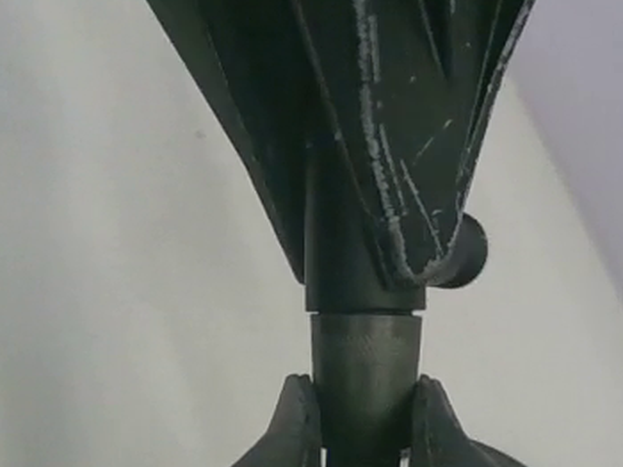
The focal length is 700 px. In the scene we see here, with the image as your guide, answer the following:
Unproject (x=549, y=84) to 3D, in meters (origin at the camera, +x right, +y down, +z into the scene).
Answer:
(0.253, -0.157, 0.737)

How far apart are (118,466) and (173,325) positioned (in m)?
0.078

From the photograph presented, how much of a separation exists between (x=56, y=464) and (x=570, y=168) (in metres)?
0.596

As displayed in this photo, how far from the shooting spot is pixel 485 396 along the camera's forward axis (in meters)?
0.461

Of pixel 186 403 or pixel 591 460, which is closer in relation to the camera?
pixel 186 403

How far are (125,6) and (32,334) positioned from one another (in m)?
0.237

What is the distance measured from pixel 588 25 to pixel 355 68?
678mm

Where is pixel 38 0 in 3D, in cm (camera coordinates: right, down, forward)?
(-15.0, -12.7, 41.7)

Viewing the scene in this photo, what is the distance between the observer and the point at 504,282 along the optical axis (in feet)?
1.809

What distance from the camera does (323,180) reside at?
129 mm

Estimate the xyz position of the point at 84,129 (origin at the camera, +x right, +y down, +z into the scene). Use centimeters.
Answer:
(-11.8, -5.3, 38.6)

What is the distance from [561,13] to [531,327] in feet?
1.198

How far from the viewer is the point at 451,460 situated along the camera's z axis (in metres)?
0.094

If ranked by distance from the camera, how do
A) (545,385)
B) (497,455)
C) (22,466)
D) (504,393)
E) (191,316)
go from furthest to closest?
(545,385) → (504,393) → (497,455) → (191,316) → (22,466)

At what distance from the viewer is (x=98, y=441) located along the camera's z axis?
11.62 inches

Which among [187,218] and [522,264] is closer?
[187,218]

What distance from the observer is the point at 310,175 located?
0.434 feet

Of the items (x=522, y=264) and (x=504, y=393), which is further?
(x=522, y=264)

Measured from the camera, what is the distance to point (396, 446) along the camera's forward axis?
0.415 ft

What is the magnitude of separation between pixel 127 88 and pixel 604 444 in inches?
16.83

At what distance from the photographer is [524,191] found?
65.6cm

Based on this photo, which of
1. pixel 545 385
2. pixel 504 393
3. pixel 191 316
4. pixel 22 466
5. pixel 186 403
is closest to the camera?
pixel 22 466

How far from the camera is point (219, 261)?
0.389 metres
